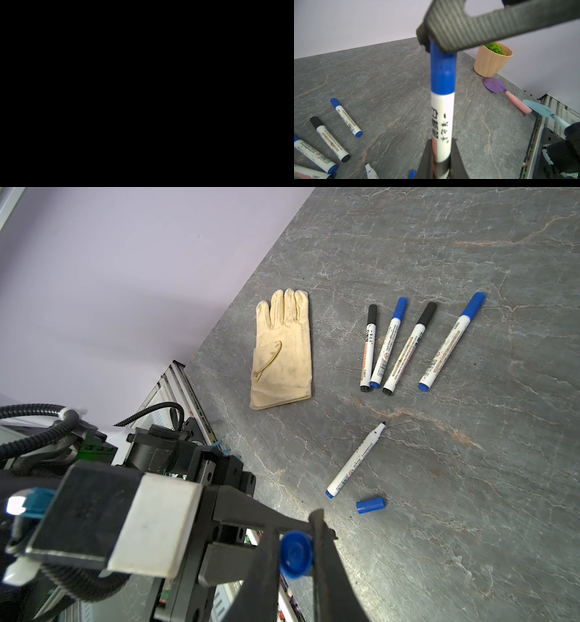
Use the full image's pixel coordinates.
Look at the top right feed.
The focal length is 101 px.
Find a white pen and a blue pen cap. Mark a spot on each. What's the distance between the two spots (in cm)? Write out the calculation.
White pen: pixel (442, 117), depth ≈ 5.6 cm
Blue pen cap: pixel (443, 72), depth ≈ 4.6 cm
Gap in the image plane ≈ 2.2 cm
Depth gap = 5.6 − 4.6 = 1.0 cm
Straight-line distance = √(gap in the image plane² + depth gap²) = √(2.2² + 1.0²) = 2.4 cm
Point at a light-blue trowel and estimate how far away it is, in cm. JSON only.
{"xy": [538, 106], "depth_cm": 38.2}
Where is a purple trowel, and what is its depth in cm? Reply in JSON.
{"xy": [495, 85], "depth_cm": 42.2}
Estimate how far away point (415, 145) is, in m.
0.246
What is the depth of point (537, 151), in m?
0.290
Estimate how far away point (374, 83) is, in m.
0.345
